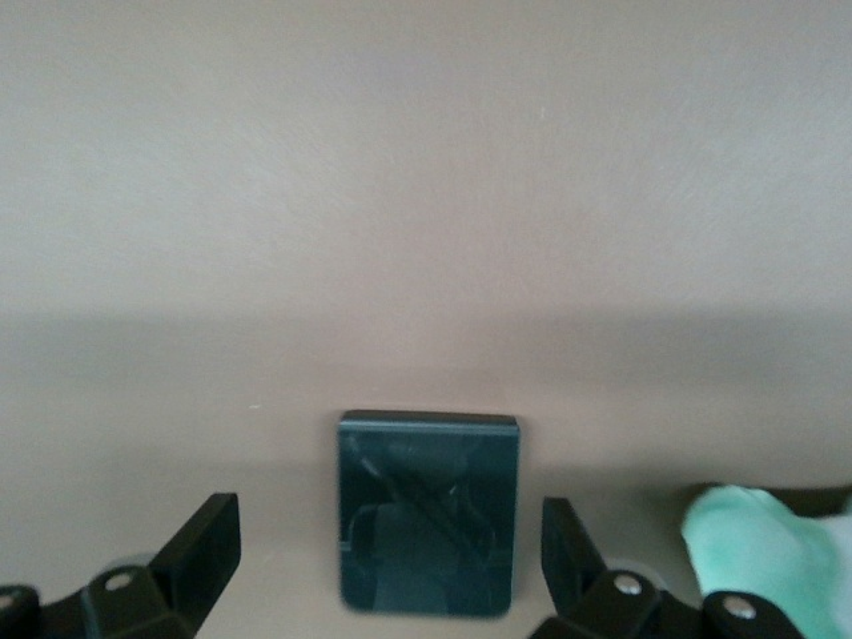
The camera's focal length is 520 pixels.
In 3D, how far are the fingertips from the phone at pixel column 426, row 511, in centimetres?
=> 5.3
